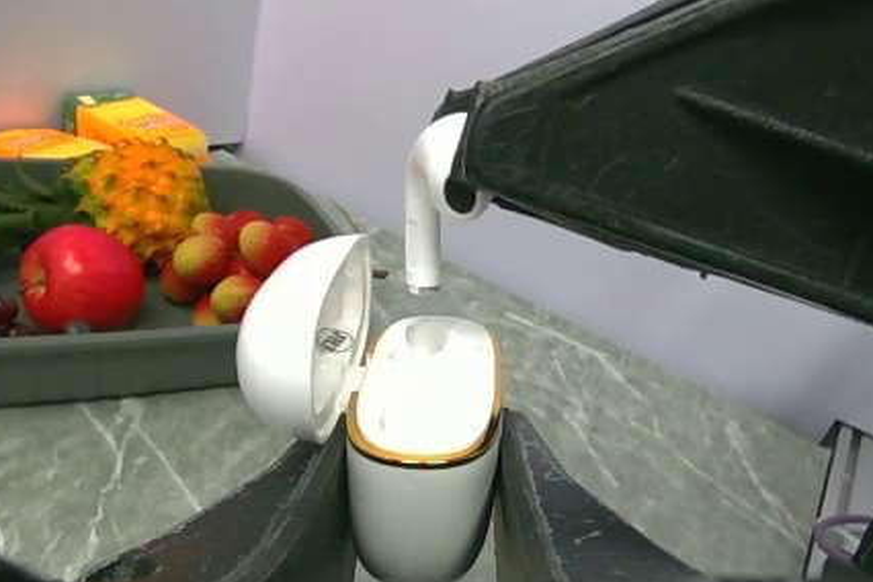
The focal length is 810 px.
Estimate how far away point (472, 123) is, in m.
0.12
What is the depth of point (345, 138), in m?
0.88
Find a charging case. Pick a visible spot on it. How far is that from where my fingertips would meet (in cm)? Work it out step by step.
Where the fingertips would meet: pixel (432, 426), depth ≈ 14.9 cm
Charging case: pixel (414, 396), depth ≈ 12.1 cm
Forward = object depth - fingertip depth = 12.1 - 14.9 = -2.8 cm
Right of the fingertips ≈ -0.2 cm
Down from the fingertips ≈ -0.8 cm
Distance = √(forward² + right² + down²) = √((-2.8)² + (-0.2)² + (-0.8)²) = 2.9 cm
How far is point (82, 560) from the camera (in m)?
0.42
